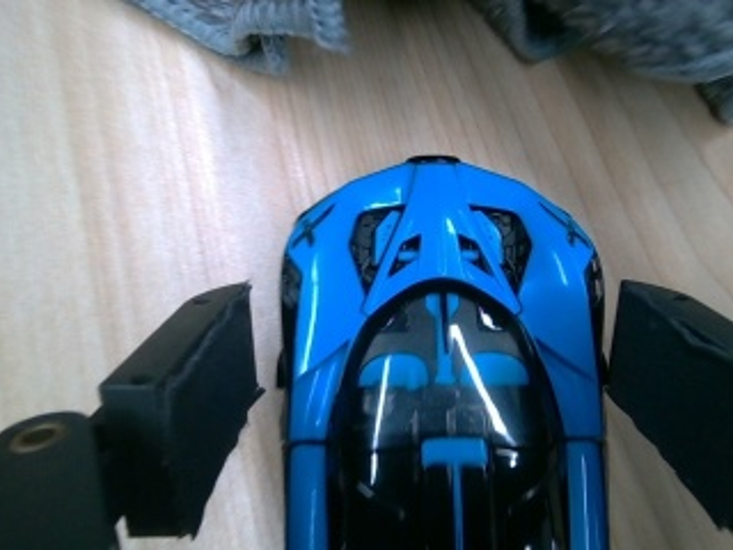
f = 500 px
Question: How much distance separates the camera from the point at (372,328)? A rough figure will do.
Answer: ~85 millimetres

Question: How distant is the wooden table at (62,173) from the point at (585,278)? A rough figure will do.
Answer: ~131 millimetres

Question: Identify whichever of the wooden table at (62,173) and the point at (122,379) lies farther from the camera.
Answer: the wooden table at (62,173)

